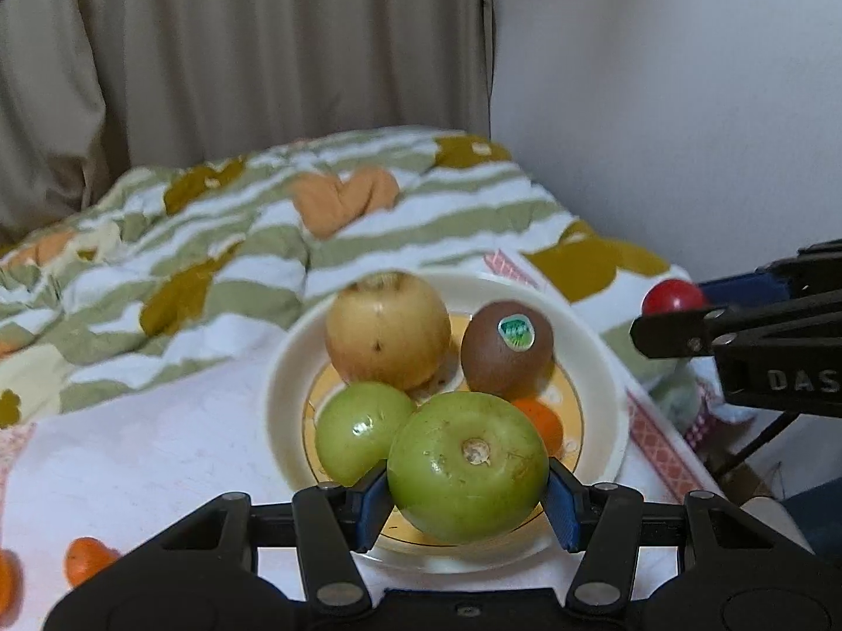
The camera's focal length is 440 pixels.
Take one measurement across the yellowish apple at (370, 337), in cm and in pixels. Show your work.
Actual size ≈ 7.1 cm
Edges: (325, 346), (450, 323)
Size in pixels = √((450 − 325)² + (346 − 323)²) = 127 px
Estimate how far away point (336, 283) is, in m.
0.64
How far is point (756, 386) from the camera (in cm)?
9.8
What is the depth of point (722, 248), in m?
0.65
